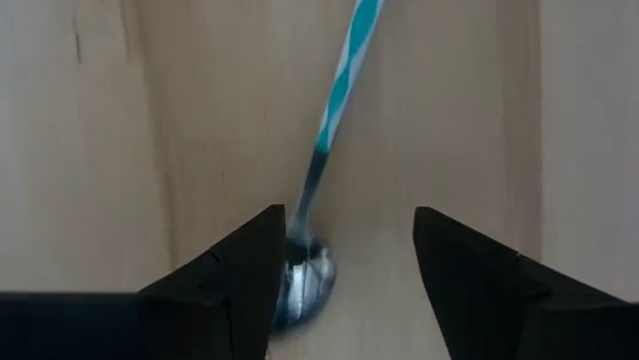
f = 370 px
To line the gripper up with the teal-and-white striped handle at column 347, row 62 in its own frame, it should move 0.1 in to the left and 1.8 in up.
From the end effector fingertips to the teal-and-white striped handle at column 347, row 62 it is 2.1 in.
